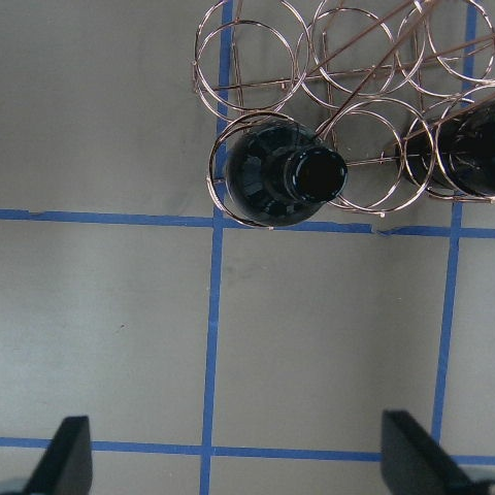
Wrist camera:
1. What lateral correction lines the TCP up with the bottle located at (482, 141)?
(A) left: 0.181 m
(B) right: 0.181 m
B
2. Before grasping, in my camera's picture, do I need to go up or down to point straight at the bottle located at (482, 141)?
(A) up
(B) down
A
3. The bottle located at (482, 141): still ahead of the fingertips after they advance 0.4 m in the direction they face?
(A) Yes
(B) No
B
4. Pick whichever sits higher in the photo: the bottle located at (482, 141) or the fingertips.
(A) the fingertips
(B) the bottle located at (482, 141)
B
